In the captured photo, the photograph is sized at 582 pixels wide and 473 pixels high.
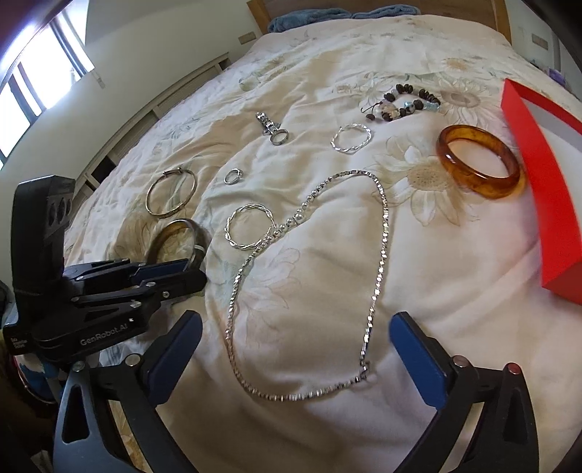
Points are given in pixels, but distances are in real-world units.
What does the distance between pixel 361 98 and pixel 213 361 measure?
0.948ft

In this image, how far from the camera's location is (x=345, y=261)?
0.122 metres

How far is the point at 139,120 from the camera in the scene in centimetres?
104.0

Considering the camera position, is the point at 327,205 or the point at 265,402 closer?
the point at 265,402

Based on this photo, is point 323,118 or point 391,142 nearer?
point 391,142

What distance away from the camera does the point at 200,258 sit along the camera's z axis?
16.2 cm

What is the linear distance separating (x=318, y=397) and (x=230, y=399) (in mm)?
45

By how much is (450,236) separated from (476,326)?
0.053 m

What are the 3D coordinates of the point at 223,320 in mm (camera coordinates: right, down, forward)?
(-44, 43, 124)

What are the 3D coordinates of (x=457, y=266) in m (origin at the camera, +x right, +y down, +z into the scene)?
(0.087, 0.010, 0.098)

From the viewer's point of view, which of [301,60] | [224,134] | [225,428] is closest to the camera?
[225,428]

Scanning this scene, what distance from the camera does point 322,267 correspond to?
0.407 feet

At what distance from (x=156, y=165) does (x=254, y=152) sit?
7.82 inches

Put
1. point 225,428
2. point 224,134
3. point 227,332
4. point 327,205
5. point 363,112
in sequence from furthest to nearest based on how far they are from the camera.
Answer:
point 224,134 → point 363,112 → point 327,205 → point 227,332 → point 225,428

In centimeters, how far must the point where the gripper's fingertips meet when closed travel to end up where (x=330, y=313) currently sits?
2.5

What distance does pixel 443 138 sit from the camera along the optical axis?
133 millimetres

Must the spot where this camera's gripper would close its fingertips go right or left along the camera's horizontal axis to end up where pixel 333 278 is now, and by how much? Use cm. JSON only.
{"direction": "right", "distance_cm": 1.9}

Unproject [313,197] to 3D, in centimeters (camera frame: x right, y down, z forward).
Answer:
(1.2, -3.6, 15.7)

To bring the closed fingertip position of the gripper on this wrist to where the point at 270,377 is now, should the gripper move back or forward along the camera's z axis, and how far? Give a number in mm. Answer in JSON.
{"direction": "back", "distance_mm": 30}

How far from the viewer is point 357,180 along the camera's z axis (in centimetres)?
15.0

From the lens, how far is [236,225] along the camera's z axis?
0.548ft

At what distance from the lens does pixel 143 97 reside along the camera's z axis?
985 millimetres

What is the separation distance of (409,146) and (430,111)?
66 mm

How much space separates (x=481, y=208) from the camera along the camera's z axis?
107mm

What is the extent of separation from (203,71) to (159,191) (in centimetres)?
188.4

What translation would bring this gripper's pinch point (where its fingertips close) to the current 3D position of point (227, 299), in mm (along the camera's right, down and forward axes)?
(-44, -4, 5)

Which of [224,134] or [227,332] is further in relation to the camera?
[224,134]
